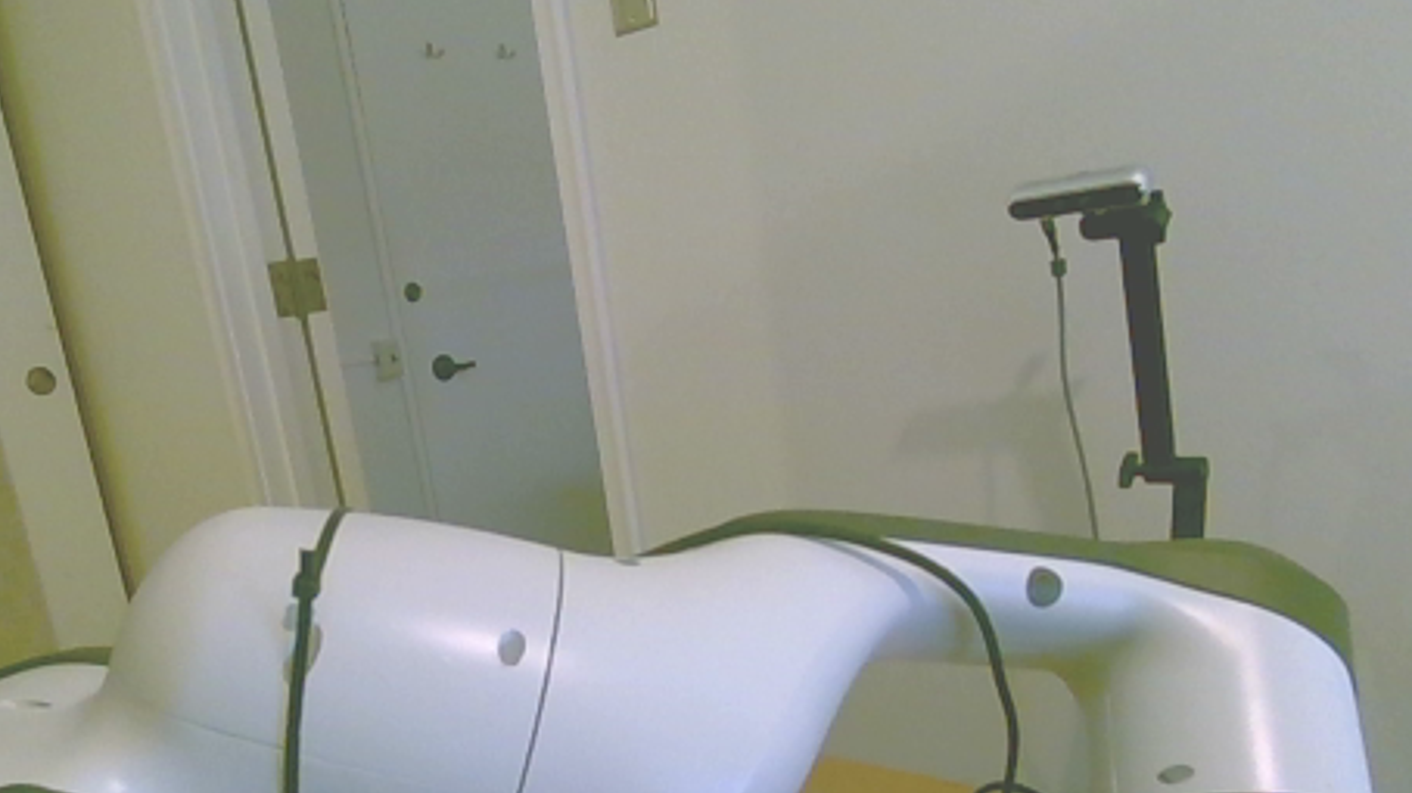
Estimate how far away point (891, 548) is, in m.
0.406
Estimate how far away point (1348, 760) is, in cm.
41.2
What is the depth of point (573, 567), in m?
0.348
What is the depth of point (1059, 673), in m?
0.474
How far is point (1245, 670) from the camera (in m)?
0.421
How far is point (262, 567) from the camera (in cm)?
31.7
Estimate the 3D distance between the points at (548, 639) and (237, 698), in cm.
7.8
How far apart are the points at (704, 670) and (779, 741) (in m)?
0.029
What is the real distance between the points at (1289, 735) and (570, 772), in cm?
24.7
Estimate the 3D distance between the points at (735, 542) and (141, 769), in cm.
18.0
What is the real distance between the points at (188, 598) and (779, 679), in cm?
15.8
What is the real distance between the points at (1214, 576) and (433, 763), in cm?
28.5
